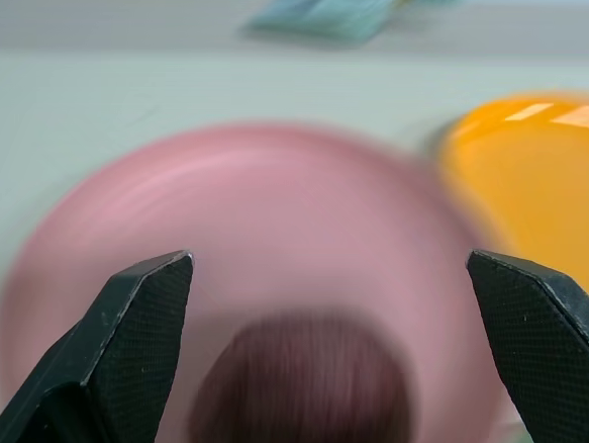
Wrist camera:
the point at (577, 293) depth - 7.0 cm
the point at (145, 329) depth - 7.4 cm
the point at (106, 254) depth - 18.5 cm
the point at (549, 111) depth - 28.6 cm
the point at (148, 151) depth - 21.0 cm
the point at (28, 347) depth - 14.1 cm
depth of the point at (182, 143) - 21.9 cm
distance the point at (577, 293) to the point at (145, 329) - 7.9 cm
